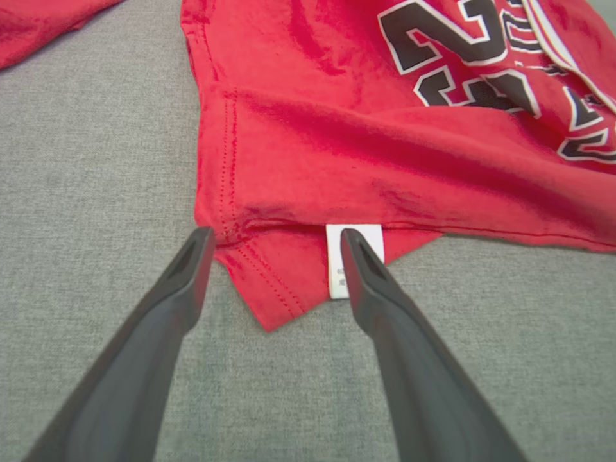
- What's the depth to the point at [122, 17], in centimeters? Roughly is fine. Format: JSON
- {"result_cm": 21}
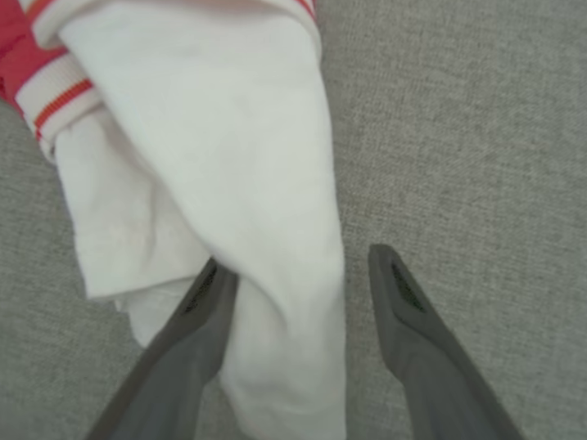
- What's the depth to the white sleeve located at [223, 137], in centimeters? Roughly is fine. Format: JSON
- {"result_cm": 8}
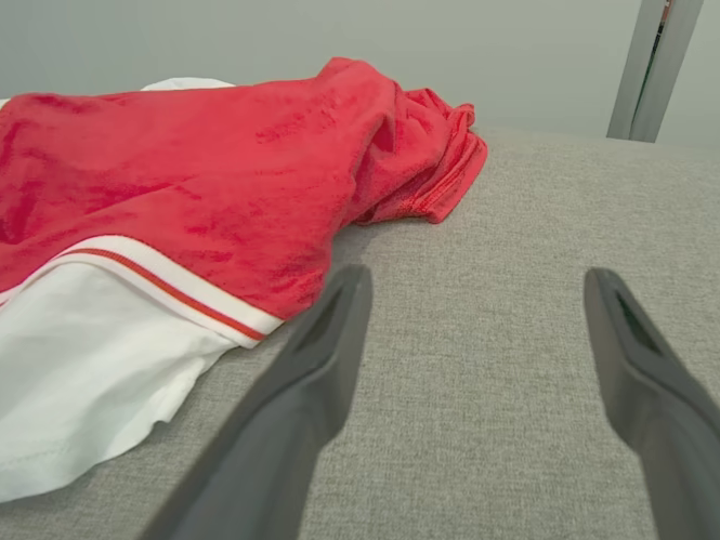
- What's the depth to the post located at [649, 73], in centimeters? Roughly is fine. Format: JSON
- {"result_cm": 66}
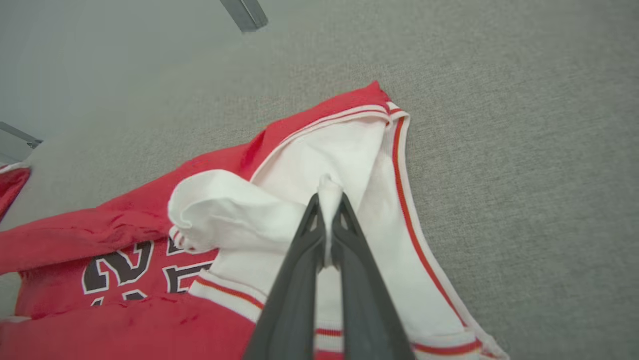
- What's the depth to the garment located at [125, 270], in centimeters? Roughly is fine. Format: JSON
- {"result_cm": 20}
